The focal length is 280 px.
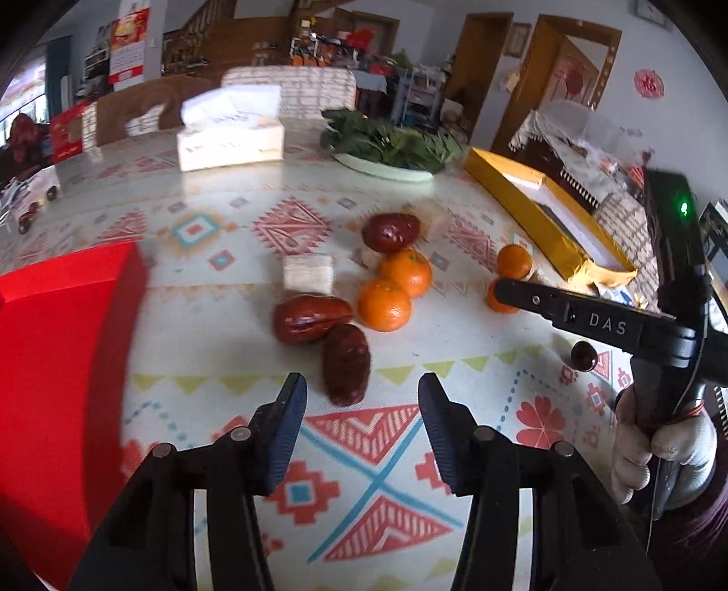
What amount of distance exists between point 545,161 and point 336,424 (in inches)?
70.99

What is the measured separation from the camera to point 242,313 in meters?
0.172

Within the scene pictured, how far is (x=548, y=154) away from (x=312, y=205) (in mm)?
1677

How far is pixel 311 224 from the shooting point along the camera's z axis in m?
0.245

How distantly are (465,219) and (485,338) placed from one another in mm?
179

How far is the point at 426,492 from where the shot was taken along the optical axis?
0.397ft

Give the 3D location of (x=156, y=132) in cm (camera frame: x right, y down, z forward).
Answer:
(-46.1, -38.8, 40.2)

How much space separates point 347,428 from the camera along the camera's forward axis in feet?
0.454

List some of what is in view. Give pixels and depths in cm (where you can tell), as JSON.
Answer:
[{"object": "wrinkled dark-red date", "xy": [346, 364], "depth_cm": 13.7}, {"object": "orange", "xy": [494, 300]}, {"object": "tissue box", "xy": [230, 137], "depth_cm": 27.0}, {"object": "red box", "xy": [59, 364]}]

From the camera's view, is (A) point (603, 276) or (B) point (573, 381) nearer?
(B) point (573, 381)

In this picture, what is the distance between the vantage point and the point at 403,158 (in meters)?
0.328

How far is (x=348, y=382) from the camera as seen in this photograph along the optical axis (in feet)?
0.432

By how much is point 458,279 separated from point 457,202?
0.537ft

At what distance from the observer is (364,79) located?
6.663 ft

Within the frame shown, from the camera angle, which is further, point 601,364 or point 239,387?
point 601,364

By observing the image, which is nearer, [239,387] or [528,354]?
[239,387]

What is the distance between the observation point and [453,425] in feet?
0.260

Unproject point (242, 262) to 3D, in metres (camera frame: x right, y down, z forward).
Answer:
(-0.093, -0.034, 0.200)
